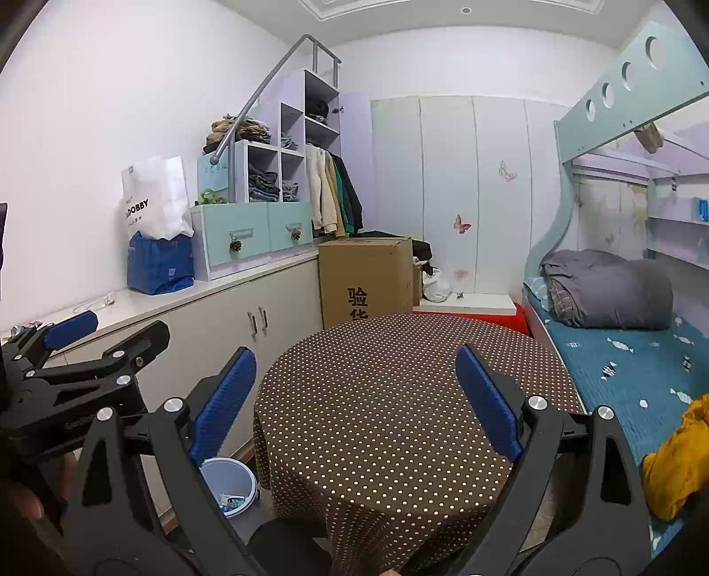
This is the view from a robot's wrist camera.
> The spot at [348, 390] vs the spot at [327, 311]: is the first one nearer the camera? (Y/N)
Y
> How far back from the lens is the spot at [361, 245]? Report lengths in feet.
4.4
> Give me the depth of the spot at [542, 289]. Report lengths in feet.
4.7
